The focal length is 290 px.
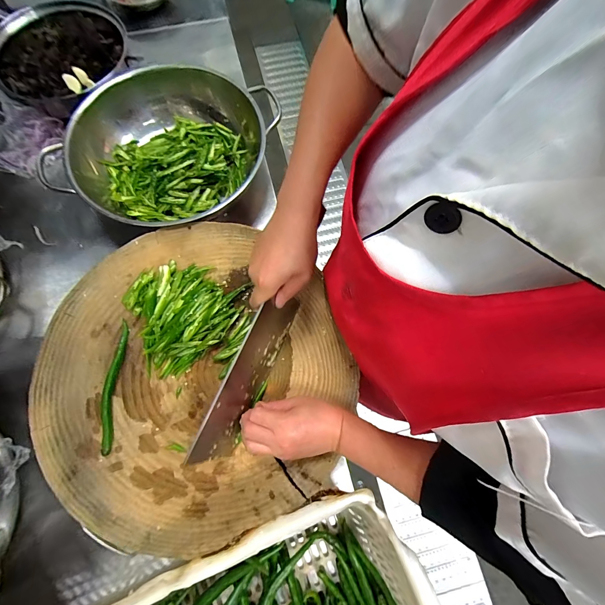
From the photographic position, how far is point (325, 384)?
0.417m

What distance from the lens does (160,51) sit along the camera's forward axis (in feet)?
2.540

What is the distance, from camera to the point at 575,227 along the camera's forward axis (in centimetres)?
9.5

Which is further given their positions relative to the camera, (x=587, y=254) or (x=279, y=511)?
(x=279, y=511)

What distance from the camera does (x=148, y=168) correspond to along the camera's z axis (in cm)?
54.7

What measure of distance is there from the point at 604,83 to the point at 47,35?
101.9cm

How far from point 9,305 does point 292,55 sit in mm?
2097

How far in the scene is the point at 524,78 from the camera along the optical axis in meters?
0.127

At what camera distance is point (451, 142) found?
0.159 meters

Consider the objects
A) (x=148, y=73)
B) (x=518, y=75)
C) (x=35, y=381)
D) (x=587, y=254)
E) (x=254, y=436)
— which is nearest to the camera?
(x=587, y=254)

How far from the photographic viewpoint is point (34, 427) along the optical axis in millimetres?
390

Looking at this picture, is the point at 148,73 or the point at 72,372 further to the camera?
the point at 148,73

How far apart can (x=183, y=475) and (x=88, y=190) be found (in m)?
0.520

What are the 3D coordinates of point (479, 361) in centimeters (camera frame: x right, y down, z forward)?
(9.4, 3.1, 15.2)

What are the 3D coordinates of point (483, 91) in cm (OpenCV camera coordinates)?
(9.0, -10.5, 14.3)

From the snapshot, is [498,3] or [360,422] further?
[360,422]

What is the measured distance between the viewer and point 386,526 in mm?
313

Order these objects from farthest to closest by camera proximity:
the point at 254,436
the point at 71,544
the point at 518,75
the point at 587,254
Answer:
the point at 71,544
the point at 254,436
the point at 518,75
the point at 587,254

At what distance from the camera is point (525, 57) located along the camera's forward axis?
0.419ft

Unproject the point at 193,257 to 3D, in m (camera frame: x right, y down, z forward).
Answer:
(-0.177, -0.073, 0.466)

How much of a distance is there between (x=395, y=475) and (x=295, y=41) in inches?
95.66

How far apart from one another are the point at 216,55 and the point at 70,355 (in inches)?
33.96

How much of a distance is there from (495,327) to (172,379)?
408mm
